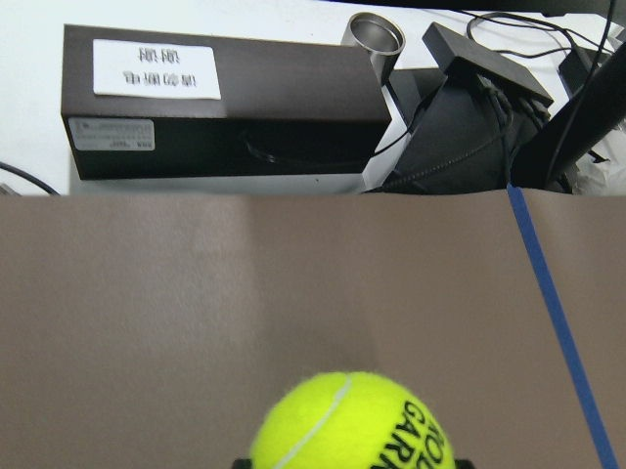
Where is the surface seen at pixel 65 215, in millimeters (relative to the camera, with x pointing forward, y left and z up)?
(212, 117, 8)

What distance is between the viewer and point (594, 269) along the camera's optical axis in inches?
11.27

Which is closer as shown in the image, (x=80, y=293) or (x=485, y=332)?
(x=80, y=293)

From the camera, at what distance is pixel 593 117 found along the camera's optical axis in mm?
350

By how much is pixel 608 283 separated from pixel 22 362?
320 mm

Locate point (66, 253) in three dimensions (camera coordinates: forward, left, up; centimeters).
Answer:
(20.3, 11.1, -0.9)

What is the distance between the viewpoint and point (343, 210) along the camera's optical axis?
0.839 feet

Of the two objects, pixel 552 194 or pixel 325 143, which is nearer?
pixel 552 194

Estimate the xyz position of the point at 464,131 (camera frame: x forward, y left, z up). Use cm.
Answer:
(39.8, -13.3, 9.0)

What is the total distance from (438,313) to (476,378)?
3.7cm

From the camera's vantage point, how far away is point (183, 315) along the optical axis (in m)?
0.20

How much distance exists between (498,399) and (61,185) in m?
0.31

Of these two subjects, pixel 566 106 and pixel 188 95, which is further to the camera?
pixel 566 106

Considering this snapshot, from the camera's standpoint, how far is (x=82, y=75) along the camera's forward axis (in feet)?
0.97

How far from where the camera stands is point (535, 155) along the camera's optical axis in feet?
1.28

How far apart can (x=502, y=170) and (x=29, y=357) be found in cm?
35.9

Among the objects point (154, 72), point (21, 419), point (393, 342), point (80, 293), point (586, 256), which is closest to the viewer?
point (21, 419)

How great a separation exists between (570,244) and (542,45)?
16.28 inches

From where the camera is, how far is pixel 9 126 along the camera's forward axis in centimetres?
33.5

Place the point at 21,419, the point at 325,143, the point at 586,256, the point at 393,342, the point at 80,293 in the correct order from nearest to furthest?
the point at 21,419, the point at 80,293, the point at 393,342, the point at 586,256, the point at 325,143

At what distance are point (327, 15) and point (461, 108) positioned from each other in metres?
0.21

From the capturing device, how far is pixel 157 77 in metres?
0.31

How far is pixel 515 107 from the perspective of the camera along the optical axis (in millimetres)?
440
